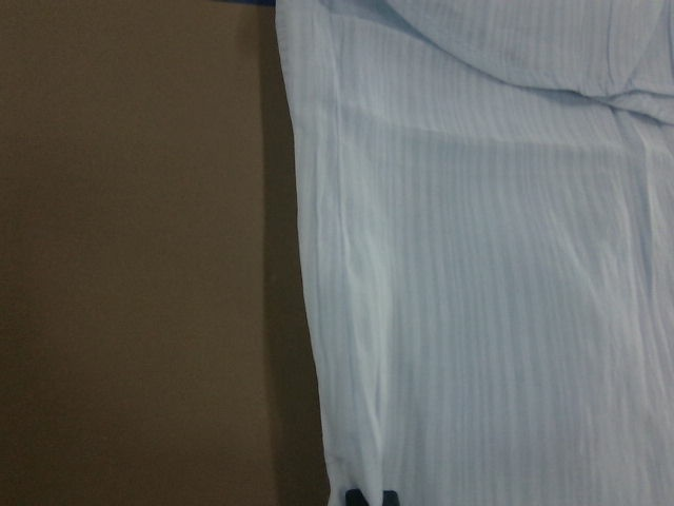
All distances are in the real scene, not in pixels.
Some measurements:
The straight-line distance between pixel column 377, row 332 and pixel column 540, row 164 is 11.1cm.
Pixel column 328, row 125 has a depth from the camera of 20.7cm.
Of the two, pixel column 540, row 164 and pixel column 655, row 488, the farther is pixel column 540, row 164.
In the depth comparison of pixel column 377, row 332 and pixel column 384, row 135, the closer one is pixel column 377, row 332.
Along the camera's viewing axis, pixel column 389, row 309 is 18.9cm out.
